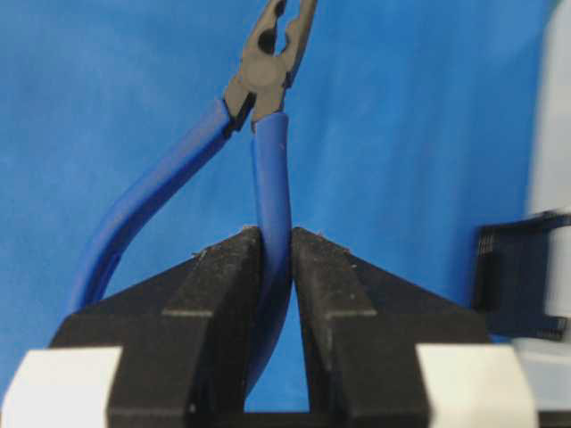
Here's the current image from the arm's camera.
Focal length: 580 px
What's the camera's distance to the spot at x=237, y=191 (millimetres)? 281 mm
Guess how far the spot at x=401, y=388 is from the lens. Give it in millimetres. 78 mm
what's the real distance the spot at x=401, y=388 to the spot at x=507, y=366
Give it in millimetres. 14 mm
